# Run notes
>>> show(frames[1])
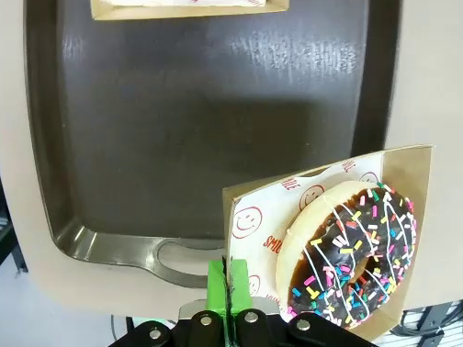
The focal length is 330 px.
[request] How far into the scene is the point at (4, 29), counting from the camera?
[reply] 22.4 centimetres
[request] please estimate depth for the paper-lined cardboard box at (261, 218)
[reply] 15.9 centimetres
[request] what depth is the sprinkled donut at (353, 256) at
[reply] 16.1 centimetres
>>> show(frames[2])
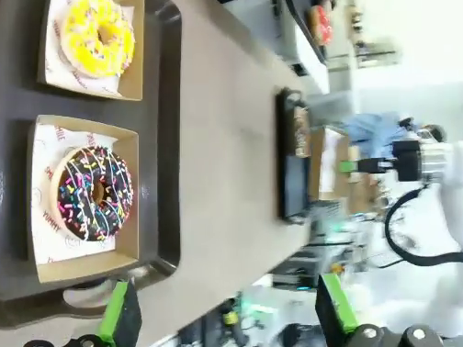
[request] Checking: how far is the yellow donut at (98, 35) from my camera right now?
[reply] 31.3 centimetres
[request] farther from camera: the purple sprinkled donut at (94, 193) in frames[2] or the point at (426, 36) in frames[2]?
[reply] the point at (426, 36) in frames[2]
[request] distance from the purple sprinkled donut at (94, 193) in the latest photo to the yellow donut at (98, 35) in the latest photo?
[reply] 16.6 centimetres
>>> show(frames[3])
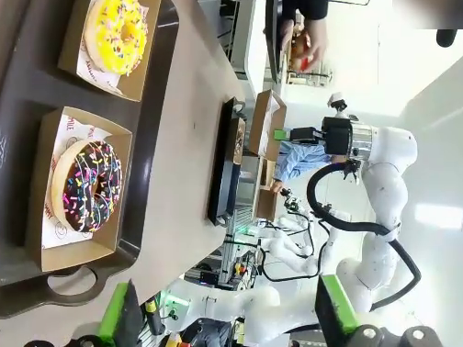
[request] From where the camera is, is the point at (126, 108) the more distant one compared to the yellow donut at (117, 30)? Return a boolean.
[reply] true
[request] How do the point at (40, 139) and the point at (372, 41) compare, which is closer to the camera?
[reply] the point at (40, 139)
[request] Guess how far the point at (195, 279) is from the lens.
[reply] 260.1 centimetres
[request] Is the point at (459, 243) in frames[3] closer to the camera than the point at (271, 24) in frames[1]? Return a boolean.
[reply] false
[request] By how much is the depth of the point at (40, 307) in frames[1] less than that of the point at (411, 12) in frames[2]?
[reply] 218.4 centimetres
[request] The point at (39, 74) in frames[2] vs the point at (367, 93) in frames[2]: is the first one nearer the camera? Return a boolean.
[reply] true
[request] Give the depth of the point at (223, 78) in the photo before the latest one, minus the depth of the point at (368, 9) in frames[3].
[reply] -355.8 centimetres
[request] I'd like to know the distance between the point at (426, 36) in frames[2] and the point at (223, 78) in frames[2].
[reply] 420.1 centimetres
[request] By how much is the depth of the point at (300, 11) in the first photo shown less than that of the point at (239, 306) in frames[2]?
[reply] 73.4 centimetres
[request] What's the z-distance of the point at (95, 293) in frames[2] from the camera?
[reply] 32.8 centimetres
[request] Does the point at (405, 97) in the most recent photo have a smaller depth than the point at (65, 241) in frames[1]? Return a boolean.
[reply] false
